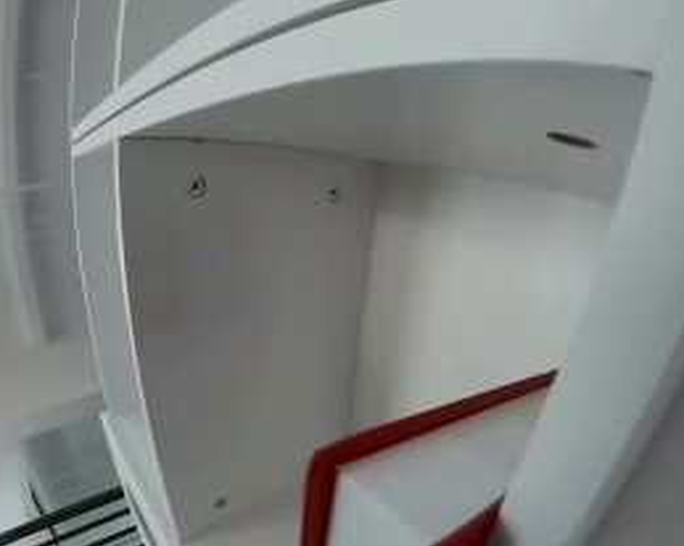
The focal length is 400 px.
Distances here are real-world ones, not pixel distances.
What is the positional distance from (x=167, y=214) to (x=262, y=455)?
0.865 ft

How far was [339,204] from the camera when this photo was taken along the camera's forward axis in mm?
393

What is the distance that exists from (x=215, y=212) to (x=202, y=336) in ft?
0.335

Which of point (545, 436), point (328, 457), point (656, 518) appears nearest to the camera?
point (545, 436)

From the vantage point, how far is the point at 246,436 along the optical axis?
0.390 metres

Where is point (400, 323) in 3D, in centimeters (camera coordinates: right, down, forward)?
(5.8, 4.9, 40.6)

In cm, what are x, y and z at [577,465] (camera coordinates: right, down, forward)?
(3.8, 2.9, 5.2)

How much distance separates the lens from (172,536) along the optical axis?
0.363 meters

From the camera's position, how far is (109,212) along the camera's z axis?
550mm

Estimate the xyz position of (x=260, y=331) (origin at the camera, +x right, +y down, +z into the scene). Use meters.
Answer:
(-0.076, 0.051, 0.375)

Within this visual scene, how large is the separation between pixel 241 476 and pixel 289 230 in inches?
10.25

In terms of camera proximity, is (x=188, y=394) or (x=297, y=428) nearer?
(x=188, y=394)

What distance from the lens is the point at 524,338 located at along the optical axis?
0.295 m

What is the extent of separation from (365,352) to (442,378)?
0.110m

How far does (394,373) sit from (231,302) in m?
0.183

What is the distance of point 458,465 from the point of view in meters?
0.088

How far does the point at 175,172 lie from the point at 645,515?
17.18 inches

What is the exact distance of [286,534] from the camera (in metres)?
0.376

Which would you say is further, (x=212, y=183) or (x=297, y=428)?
(x=297, y=428)

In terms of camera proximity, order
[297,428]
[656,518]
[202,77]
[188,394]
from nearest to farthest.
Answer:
[202,77]
[656,518]
[188,394]
[297,428]

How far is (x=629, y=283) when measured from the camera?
4.9 cm

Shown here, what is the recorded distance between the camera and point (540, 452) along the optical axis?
59mm
